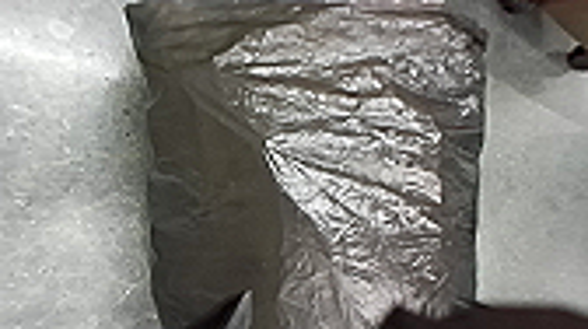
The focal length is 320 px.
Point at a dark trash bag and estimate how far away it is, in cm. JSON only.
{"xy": [316, 113], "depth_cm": 19.4}
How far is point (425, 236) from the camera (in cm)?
21.0
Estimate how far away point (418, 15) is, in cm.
21.6
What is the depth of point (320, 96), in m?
0.196
